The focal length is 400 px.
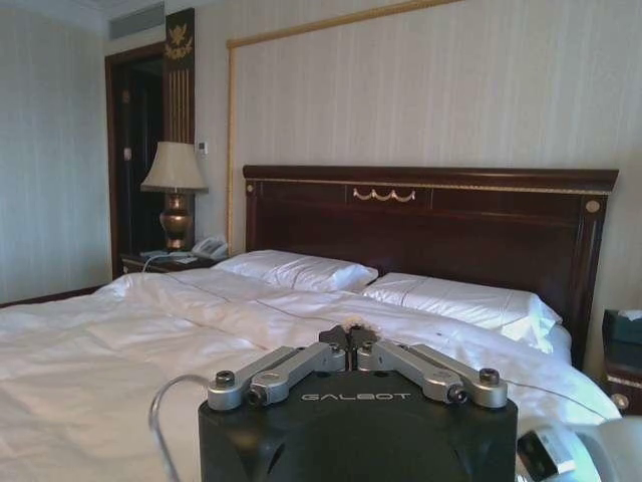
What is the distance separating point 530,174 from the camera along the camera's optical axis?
168.1 centimetres

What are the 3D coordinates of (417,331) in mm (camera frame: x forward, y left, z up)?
(1162, -278, -253)

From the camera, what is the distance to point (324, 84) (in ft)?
7.348

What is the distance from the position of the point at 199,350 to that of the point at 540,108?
5.439 feet

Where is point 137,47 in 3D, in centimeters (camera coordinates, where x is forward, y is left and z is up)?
(314.4, 148.6, 159.0)

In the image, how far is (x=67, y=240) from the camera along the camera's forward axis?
3.352 metres

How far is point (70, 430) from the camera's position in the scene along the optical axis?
2.449ft

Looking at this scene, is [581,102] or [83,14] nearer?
[581,102]

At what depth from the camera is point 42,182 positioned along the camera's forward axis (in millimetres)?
3151

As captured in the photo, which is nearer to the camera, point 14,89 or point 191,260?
point 191,260

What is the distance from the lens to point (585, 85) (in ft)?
5.224

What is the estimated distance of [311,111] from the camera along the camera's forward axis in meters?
2.308

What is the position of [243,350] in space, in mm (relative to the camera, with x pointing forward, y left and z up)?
(1126, 228, -299)

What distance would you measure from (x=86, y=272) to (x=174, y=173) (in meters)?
1.642

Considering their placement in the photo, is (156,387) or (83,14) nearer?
(156,387)

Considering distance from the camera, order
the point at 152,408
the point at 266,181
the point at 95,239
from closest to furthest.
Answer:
the point at 152,408 < the point at 266,181 < the point at 95,239

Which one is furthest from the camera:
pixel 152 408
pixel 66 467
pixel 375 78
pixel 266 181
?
pixel 266 181

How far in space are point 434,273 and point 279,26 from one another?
172.1 cm

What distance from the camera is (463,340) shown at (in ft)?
3.678

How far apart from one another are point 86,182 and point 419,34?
2.987 m

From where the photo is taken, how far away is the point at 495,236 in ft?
5.869

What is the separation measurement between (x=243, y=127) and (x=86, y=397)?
6.789 feet

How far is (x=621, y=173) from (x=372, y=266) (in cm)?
115.9
